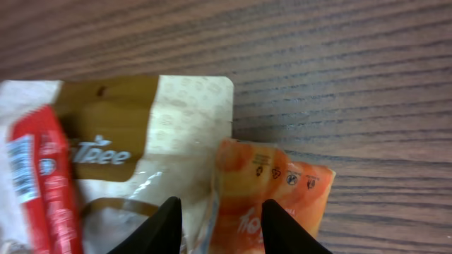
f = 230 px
Operator: Which direction, left or right, aligns the end effector with the small orange packet @ <259, 176>? Tell me briefly.
Robot: Right.
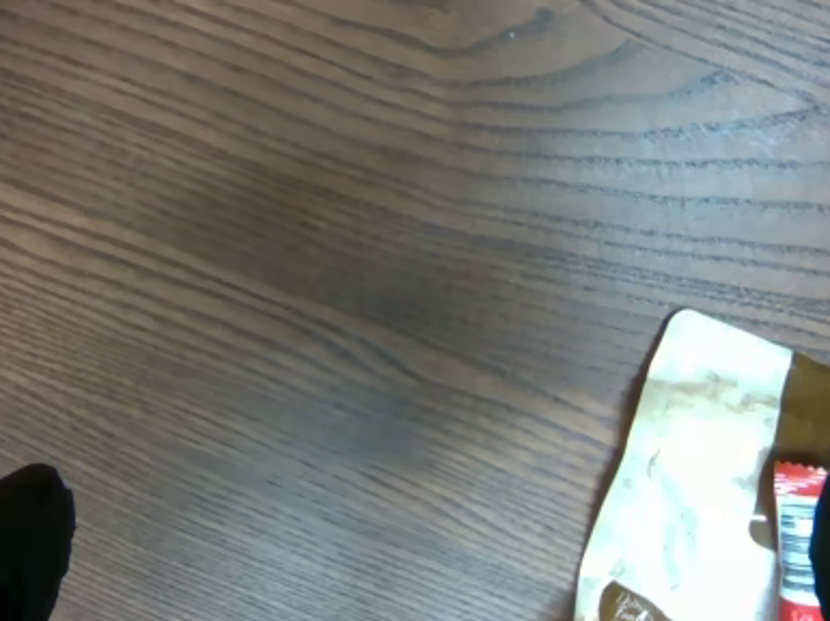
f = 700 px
Operator: Which direction, left or right, aligns the end effector with the packet @ <747, 406>? Tell me briefly.
Robot: Right.
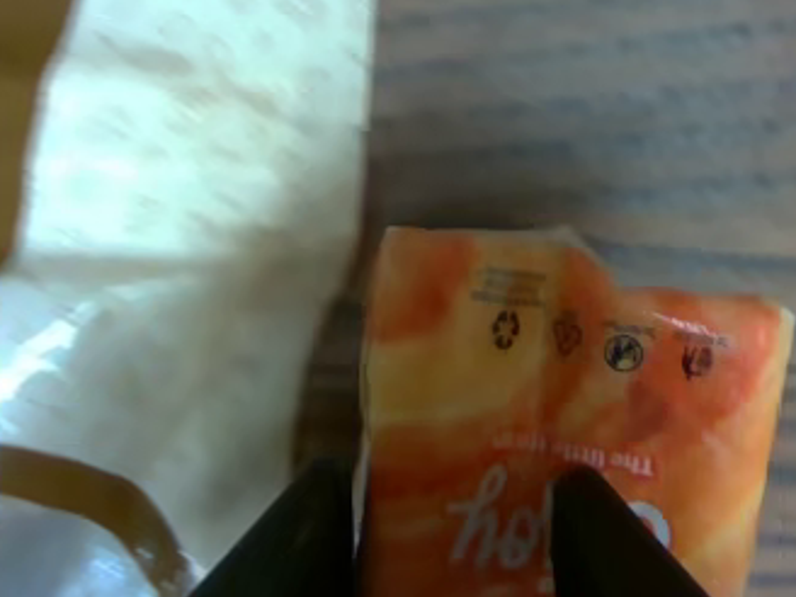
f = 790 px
Operator: Which direction, left or right, aligns the end effector with the beige pouch @ <27, 154>? Tell me briefly.
Robot: Left.
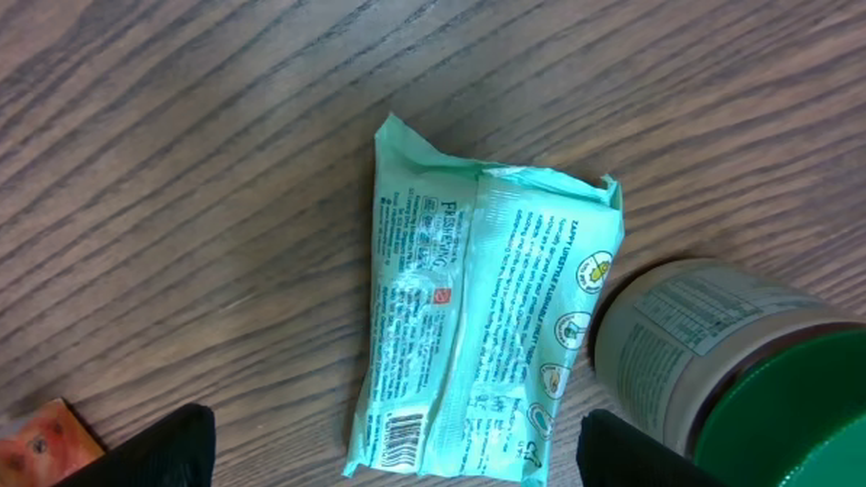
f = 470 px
Operator: Which direction, left or right, aligns the end effector with the snack bag @ <9, 465>? Tell me briefly.
Robot: Left.
